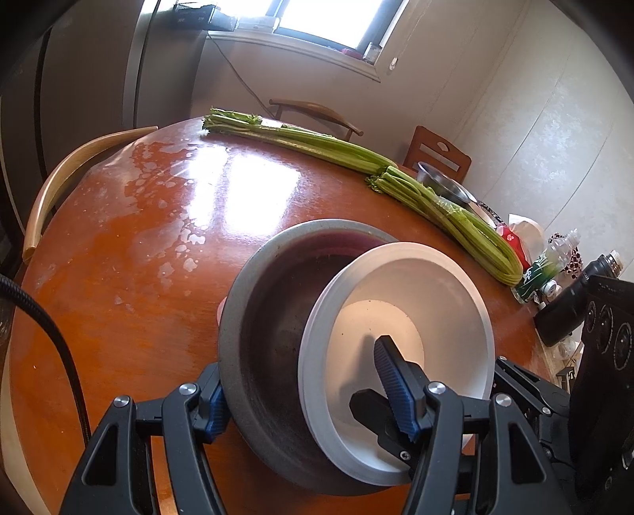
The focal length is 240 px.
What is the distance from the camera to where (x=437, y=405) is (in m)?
0.066

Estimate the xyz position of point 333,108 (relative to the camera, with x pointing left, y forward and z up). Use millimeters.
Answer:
(-98, 1048, 881)

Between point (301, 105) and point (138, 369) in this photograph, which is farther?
point (301, 105)

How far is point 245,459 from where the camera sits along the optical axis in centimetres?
12.0

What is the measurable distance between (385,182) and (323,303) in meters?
0.425

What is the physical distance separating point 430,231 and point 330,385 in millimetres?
402

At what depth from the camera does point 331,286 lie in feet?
0.291

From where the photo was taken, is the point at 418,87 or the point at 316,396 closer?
the point at 316,396

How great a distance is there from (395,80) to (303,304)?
1393 millimetres

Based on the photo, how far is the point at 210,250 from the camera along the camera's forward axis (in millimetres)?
215

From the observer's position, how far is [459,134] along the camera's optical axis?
113.4cm

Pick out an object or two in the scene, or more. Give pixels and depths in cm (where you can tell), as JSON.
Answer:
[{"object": "larger grey bowl", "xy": [274, 317], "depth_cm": 11.3}, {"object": "green bottle", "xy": [543, 269]}, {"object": "black flask", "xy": [575, 301]}, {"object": "white bowl", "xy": [416, 313], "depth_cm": 13.7}, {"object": "steel bowl", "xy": [444, 185]}, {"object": "round wooden table", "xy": [139, 237], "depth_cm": 19.1}]

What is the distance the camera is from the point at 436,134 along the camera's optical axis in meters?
1.002

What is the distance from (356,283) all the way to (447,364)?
0.086 meters

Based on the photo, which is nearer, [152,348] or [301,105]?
[152,348]

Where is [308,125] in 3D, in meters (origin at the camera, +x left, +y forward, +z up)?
(0.032, 1.103, 0.797)

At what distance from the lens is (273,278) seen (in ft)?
0.358

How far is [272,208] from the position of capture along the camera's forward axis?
29.0 cm
